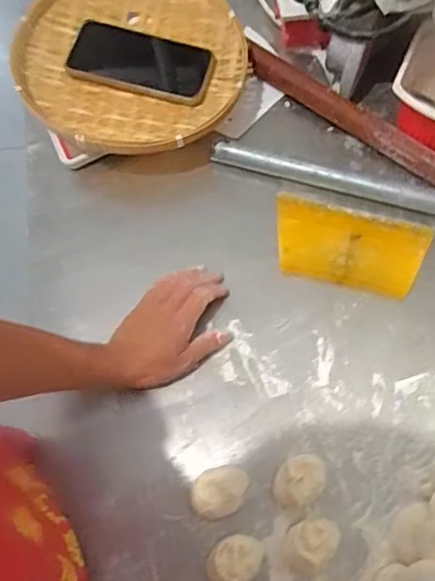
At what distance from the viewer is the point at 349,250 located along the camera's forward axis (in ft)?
1.98

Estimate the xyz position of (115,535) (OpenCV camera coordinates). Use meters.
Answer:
(-0.098, 0.246, 0.514)

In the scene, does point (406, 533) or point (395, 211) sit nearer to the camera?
point (406, 533)

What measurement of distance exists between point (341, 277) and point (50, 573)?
1.332 ft

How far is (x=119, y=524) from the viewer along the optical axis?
51.8cm

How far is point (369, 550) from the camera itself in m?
0.49

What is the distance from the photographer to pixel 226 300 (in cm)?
60.7

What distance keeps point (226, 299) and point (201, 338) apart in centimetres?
6.6

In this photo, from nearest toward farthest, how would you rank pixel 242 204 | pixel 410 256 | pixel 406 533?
1. pixel 406 533
2. pixel 410 256
3. pixel 242 204

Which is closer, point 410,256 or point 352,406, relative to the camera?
point 352,406

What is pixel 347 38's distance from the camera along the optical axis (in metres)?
0.63

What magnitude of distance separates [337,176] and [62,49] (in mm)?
357

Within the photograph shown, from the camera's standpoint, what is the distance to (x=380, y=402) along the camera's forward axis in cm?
53.8

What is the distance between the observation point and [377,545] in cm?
48.9

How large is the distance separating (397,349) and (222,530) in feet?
0.88

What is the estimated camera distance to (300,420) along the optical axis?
1.774 ft

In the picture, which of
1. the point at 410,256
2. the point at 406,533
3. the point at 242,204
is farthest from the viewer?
the point at 242,204

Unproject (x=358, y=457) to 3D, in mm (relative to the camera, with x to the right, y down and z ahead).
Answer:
(151, 178, 521)

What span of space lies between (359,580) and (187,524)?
0.18 metres

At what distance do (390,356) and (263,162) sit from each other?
274 millimetres

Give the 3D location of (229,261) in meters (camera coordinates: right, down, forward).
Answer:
(0.020, -0.029, 0.643)

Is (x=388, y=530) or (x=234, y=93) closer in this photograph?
(x=388, y=530)

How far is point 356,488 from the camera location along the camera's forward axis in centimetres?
51.1
